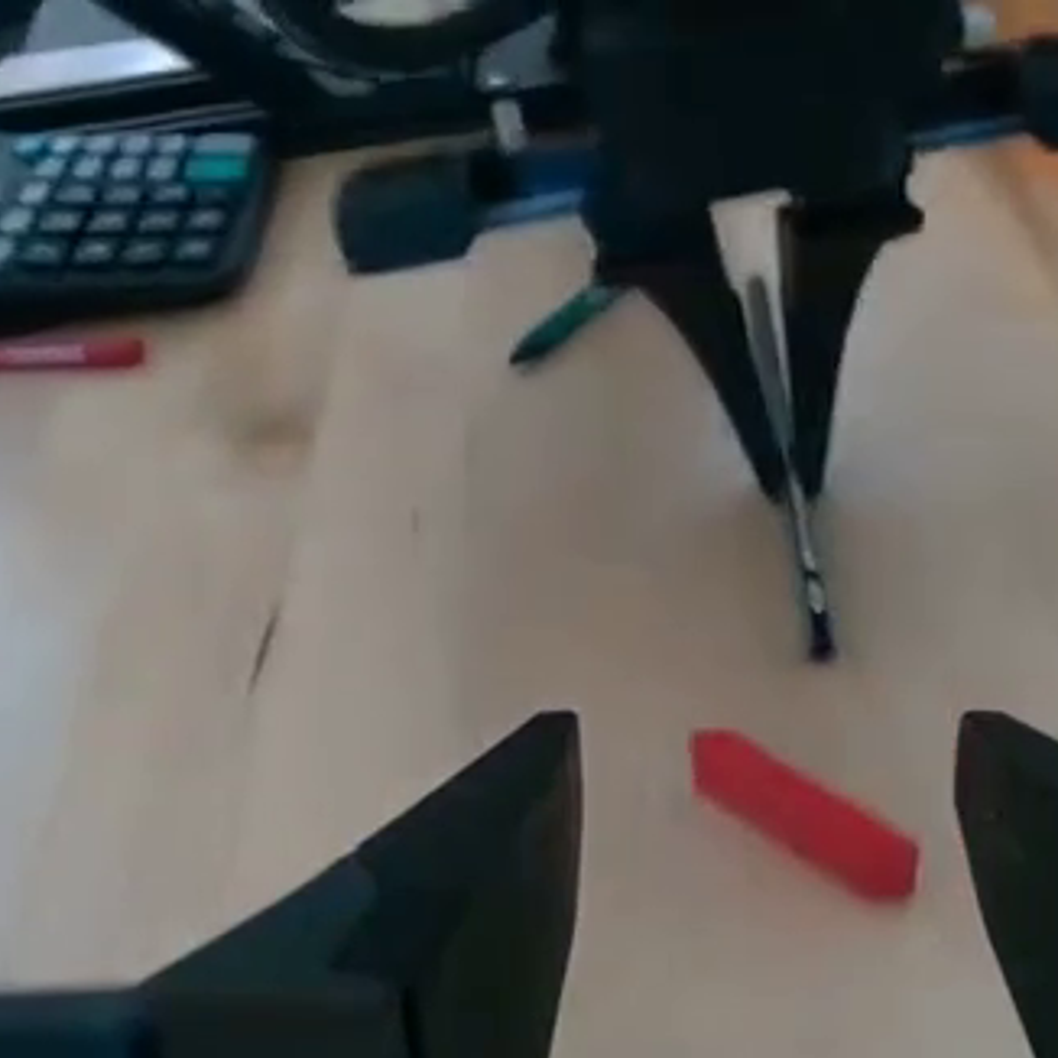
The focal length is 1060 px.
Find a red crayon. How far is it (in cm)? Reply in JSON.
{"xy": [838, 838], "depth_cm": 20.3}
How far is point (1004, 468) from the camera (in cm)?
28.3
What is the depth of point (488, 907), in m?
0.071
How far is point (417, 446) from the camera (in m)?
0.313
